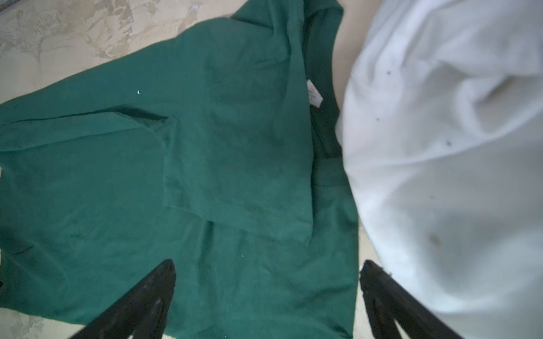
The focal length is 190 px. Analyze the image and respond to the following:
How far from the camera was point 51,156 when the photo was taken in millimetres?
320

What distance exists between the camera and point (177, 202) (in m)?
0.24

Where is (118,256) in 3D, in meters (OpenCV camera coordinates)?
(-0.209, 0.117, 0.267)

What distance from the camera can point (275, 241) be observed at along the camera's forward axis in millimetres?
206

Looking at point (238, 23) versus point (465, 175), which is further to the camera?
point (238, 23)

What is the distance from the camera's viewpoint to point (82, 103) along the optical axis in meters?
0.30

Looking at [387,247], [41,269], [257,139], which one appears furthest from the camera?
[41,269]

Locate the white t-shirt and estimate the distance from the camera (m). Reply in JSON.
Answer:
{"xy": [441, 147], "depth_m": 0.111}

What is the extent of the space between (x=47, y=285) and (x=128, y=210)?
21.0 cm

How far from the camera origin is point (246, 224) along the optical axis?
21.2 centimetres

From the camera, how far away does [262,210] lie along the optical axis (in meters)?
0.21

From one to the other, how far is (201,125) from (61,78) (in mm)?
316

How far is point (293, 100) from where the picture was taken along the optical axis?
0.20 meters

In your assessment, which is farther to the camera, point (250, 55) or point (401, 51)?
point (250, 55)

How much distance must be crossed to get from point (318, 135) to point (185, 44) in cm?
20.1

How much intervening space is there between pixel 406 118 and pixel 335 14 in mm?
146

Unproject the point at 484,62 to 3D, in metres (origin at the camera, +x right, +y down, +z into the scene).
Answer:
(0.101, -0.046, 0.089)

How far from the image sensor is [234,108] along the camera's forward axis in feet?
0.72
